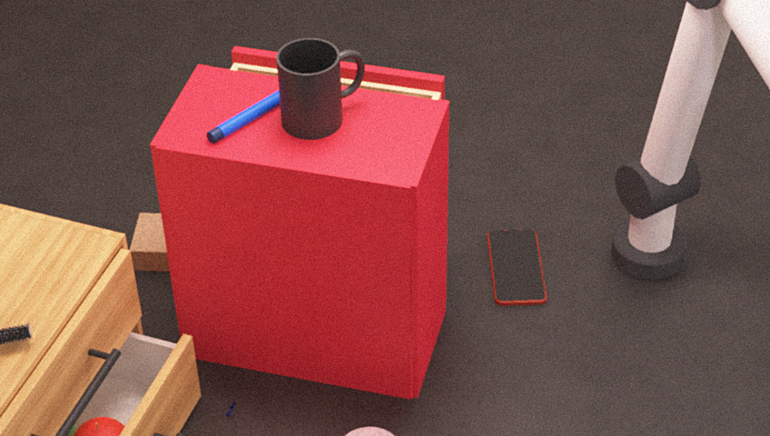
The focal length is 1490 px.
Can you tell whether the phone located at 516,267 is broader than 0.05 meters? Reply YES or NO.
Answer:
YES
